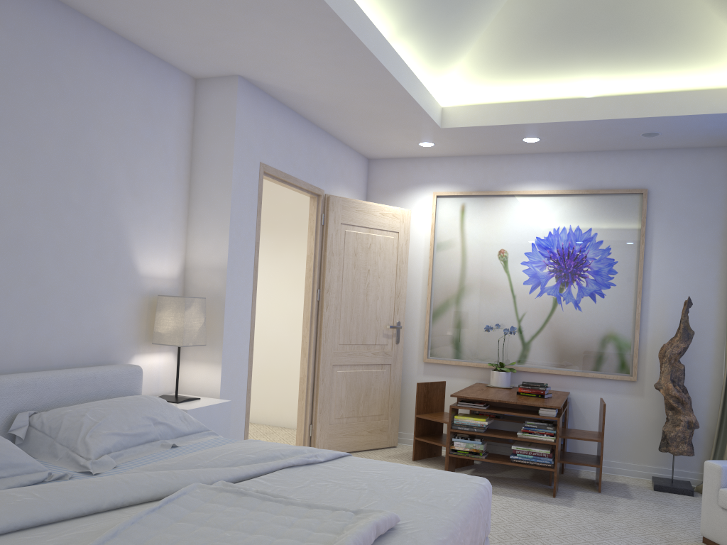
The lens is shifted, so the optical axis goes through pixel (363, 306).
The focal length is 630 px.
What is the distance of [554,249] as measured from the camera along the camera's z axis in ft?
16.5

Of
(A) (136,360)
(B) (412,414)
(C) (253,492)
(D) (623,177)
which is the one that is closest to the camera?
(C) (253,492)

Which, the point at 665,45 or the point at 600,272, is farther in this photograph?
the point at 600,272

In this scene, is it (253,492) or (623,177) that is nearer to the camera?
(253,492)

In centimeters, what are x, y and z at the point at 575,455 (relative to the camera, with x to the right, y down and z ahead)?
(154, 109, 457)

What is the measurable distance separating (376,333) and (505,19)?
2483 millimetres

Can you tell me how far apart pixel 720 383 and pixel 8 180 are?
184 inches

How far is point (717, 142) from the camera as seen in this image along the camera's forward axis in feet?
14.8

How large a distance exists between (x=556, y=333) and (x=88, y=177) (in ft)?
11.7

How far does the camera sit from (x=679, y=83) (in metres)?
4.05

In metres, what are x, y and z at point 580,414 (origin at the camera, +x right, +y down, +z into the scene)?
(1.70, 0.85, 4.94)

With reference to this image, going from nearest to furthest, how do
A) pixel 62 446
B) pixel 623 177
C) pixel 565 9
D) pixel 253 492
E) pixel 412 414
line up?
pixel 253 492
pixel 62 446
pixel 565 9
pixel 623 177
pixel 412 414

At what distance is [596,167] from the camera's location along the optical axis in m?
4.93

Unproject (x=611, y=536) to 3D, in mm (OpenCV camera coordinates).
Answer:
(1361, 1266, 3449)

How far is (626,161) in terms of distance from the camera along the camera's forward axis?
4846mm

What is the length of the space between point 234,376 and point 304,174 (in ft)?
5.18

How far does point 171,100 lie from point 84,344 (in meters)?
1.49

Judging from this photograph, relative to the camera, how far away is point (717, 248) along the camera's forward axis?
460 centimetres

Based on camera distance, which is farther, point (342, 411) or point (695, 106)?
point (342, 411)

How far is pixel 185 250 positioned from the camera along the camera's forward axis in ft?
12.5

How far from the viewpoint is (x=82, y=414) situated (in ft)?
8.64

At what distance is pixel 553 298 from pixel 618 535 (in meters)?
2.04

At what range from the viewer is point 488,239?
5.22 m
